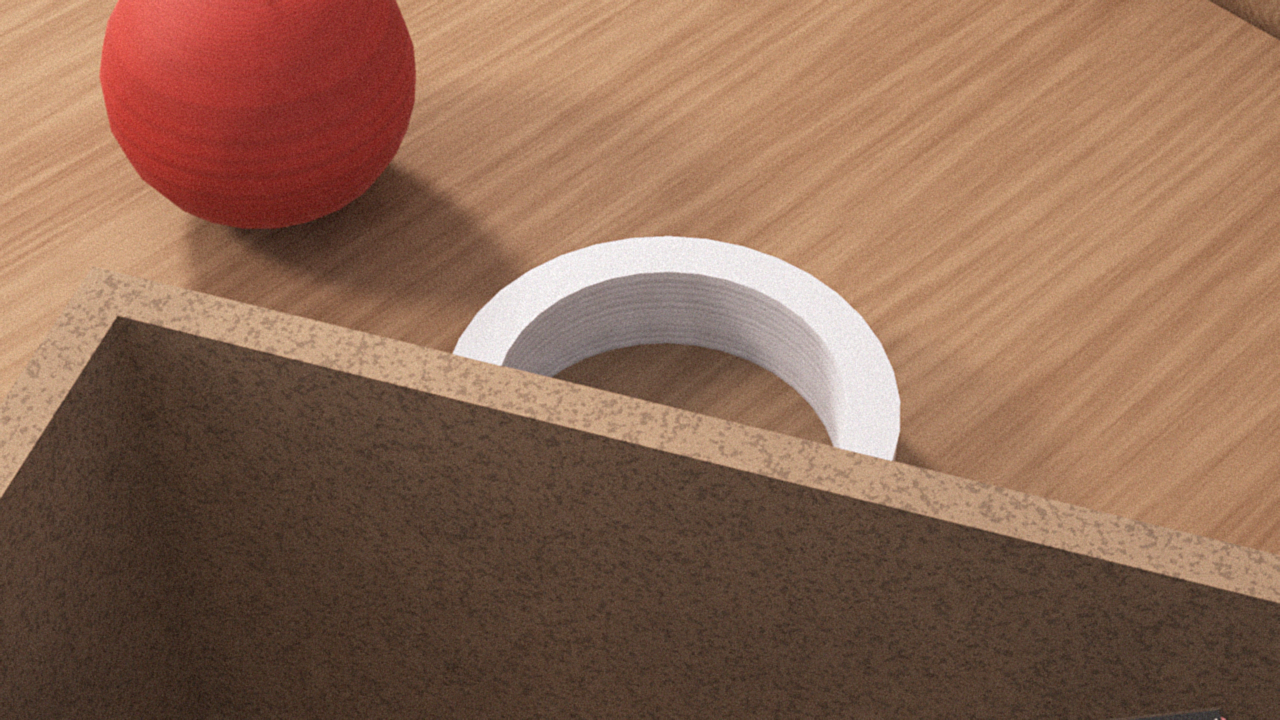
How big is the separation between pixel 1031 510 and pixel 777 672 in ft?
0.204

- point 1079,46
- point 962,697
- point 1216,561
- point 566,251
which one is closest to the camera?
point 1216,561

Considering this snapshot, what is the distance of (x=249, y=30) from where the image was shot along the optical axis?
0.497 meters

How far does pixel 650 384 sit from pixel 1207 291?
0.138 metres

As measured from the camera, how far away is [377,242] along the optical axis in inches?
21.38

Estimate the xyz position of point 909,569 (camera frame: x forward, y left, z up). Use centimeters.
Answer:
(34.8, -4.2, -3.3)

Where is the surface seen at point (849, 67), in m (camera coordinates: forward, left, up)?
(0.589, -0.055, 0.077)

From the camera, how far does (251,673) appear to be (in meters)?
0.433

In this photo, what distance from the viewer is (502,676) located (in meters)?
0.406

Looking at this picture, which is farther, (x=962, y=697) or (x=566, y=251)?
(x=566, y=251)

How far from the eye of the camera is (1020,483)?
49.6 centimetres

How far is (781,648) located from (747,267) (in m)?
0.149

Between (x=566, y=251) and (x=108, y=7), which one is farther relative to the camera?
(x=108, y=7)

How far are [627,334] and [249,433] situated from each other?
158mm

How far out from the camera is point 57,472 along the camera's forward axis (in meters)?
0.354

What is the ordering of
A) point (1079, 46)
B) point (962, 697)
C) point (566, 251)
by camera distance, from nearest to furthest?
point (962, 697), point (566, 251), point (1079, 46)

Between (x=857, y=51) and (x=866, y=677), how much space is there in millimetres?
260

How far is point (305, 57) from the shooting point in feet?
1.638

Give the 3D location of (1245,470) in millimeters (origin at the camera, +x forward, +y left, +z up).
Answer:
(499, -135, -25)

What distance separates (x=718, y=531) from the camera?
0.355 meters

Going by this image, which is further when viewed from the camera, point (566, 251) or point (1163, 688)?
point (566, 251)

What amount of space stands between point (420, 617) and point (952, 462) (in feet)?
0.491

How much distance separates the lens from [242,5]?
0.499 meters
